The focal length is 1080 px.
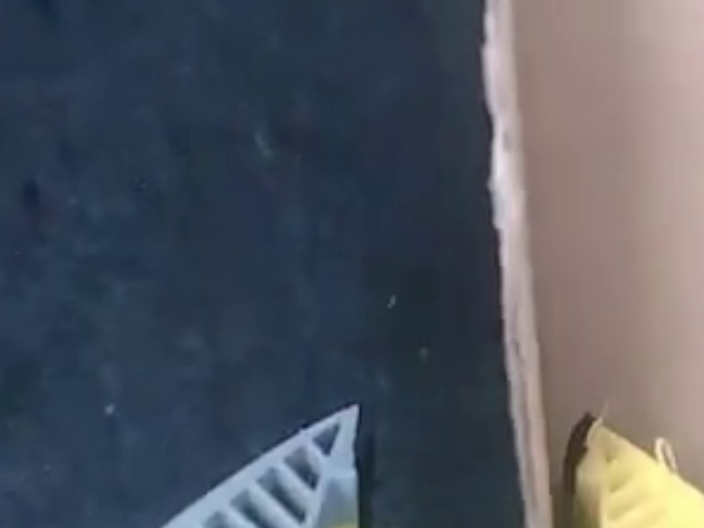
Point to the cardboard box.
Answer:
[505,162]

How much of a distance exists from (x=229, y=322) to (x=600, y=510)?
54 mm

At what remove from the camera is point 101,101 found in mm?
141

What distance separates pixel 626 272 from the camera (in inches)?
6.06

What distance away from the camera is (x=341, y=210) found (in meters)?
0.14

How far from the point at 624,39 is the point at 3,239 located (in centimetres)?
8.6

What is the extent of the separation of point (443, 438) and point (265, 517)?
3.9 centimetres

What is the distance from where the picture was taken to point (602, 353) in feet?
0.51

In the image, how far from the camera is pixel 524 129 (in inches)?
5.82

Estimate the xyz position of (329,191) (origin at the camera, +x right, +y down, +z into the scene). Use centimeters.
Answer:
(-0.3, -0.9, 14.1)

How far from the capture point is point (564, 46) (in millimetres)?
146

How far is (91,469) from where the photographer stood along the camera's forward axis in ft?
0.49

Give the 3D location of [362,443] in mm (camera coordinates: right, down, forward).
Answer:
(1, 22, 132)

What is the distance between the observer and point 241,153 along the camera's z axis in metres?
0.14

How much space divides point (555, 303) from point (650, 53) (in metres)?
0.04
